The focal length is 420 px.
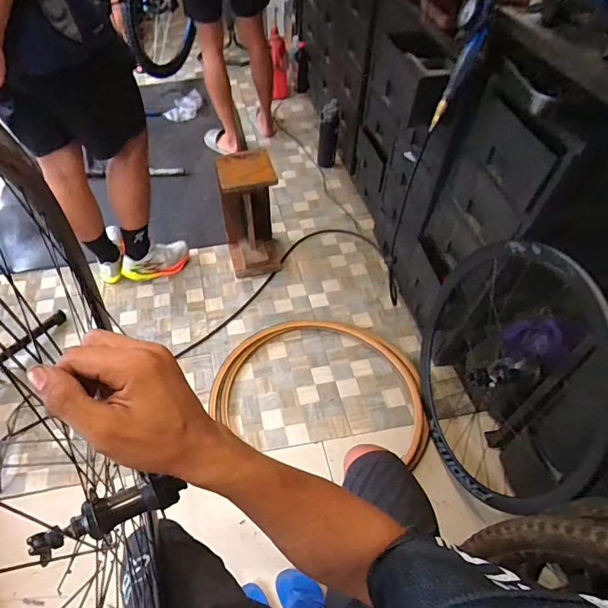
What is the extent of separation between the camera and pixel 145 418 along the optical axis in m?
0.257

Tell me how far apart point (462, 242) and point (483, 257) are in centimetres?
18.6

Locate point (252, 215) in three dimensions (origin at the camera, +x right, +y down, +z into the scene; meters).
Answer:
(-0.204, -0.321, 1.631)

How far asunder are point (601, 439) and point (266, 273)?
3.897ft

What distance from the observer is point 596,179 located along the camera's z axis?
3.050 ft

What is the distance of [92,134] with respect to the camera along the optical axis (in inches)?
50.17

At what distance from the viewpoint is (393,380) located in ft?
4.586

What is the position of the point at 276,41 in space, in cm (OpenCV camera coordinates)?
(-17.7, -144.4, 257.1)

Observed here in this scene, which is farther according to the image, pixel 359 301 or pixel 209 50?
pixel 209 50

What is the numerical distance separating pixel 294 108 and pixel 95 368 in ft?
9.093

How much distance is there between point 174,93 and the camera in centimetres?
257.5

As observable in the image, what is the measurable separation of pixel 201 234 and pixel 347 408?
113.2 centimetres

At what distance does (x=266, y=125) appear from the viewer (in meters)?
2.390

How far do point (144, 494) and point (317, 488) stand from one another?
0.503 ft

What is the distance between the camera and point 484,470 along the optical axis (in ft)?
3.688

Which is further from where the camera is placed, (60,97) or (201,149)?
(201,149)

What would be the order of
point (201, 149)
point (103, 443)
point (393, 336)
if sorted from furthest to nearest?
point (201, 149) → point (393, 336) → point (103, 443)

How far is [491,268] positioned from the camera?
3.677 feet

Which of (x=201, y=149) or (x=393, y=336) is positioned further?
(x=201, y=149)

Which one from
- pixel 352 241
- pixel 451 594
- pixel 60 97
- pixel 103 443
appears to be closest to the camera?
pixel 103 443

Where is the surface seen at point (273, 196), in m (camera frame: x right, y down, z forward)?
(-0.159, -0.505, 2.114)

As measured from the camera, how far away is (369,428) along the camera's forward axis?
1.279 m

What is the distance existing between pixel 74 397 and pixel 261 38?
2208 mm
